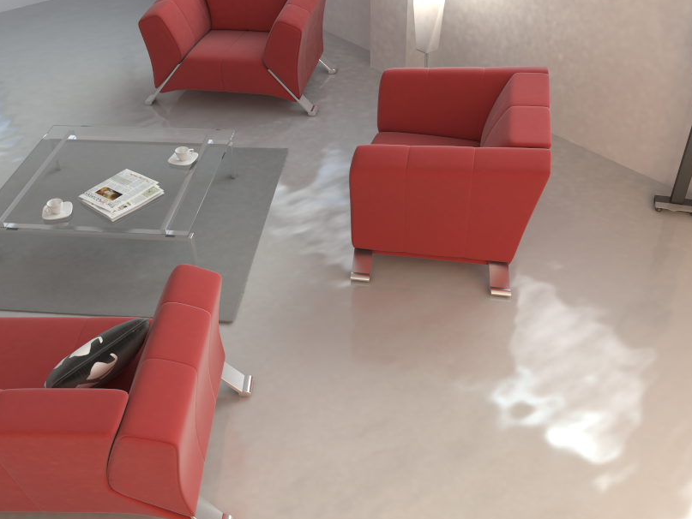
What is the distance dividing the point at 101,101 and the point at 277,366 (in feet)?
10.3

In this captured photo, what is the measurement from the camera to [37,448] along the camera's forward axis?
229 centimetres

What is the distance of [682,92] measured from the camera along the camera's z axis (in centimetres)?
428

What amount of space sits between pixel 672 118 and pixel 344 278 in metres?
2.12

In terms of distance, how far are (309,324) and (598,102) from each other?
2401 mm

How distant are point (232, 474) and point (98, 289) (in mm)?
1425

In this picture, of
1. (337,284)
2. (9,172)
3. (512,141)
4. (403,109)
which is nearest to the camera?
(512,141)

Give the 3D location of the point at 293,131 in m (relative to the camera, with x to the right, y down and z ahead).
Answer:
(-0.36, -0.88, 5.22)

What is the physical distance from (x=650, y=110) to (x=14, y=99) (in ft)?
14.6

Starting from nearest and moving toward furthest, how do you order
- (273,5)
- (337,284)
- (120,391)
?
(120,391), (337,284), (273,5)

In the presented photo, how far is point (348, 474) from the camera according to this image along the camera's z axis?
9.80 ft

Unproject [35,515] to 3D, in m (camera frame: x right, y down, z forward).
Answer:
(-1.19, 0.98, 2.86)

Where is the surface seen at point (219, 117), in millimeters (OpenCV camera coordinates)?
(-902, -1007, 5404)

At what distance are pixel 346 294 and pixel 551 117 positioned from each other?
213 cm

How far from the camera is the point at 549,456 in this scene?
305cm

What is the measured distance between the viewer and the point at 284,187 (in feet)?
15.3

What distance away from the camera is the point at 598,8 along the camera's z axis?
14.7 ft

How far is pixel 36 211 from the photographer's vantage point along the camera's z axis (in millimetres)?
3982

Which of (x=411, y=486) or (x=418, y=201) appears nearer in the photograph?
(x=411, y=486)

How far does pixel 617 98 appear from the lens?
4.62 m

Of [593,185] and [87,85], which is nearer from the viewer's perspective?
[593,185]

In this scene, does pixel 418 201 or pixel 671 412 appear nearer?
pixel 671 412

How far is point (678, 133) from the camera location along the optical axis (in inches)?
173
